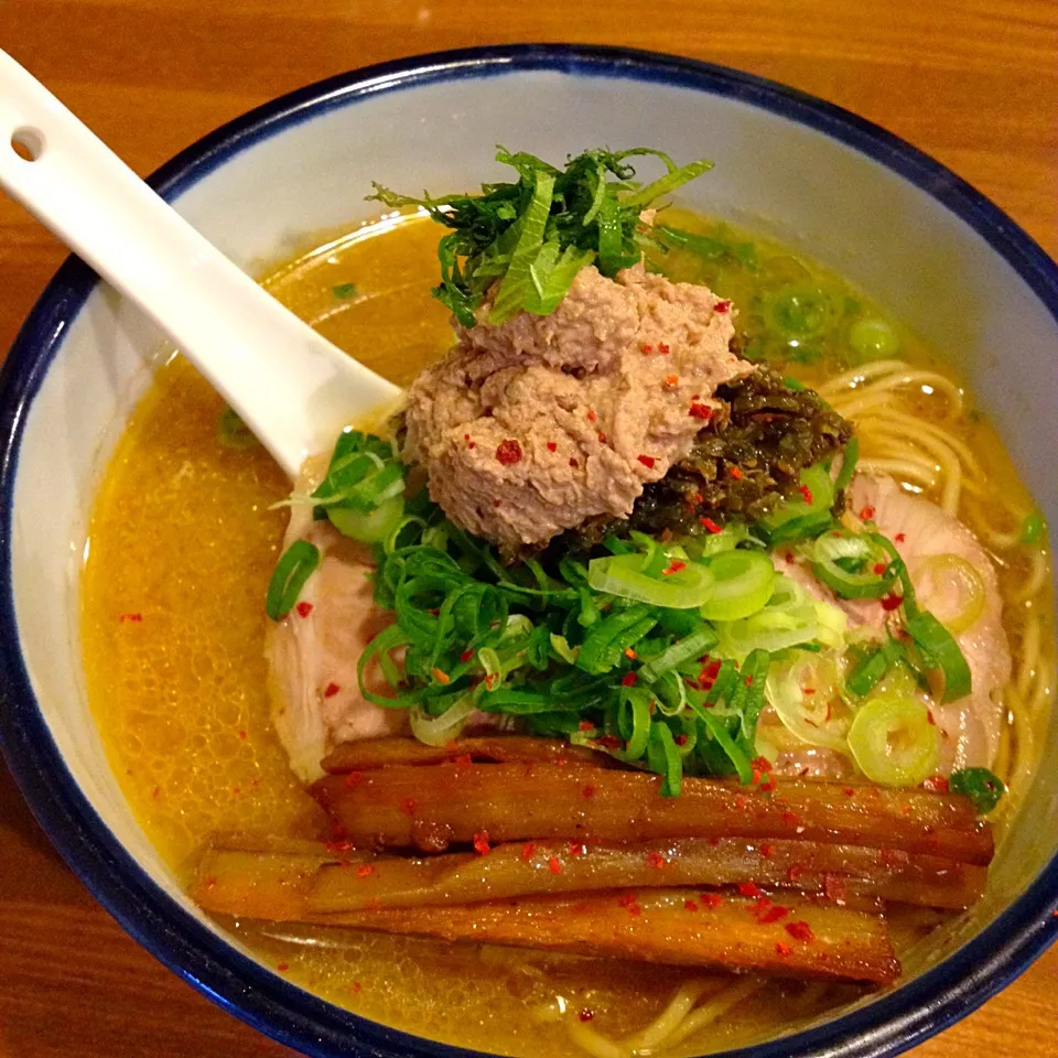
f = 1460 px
From the viewpoint of this photo, the green herb garnish near [540, 229] is 224 millimetres away.
The distance from the camera to the point at [475, 464] is 230 millimetres.
The direct distance between the dark pickled mustard greens near [732, 463] and the chopped green onion near [648, 585] works out to 28 millimetres.
The direct distance between the braised burdock strip near [637, 808] and the green herb garnish near [540, 229] works out to 91 millimetres.
The sliced scallion ring near [894, 741] sits 246 millimetres from the camera.
The camera is separated from the dark pickled mustard greens near [732, 463] by 245 millimetres.
As far as I can tell, the pork slice near [975, 643] is 262 millimetres from the camera.
From the lens, the chopped green onion near [648, 585] is about 233 millimetres away.
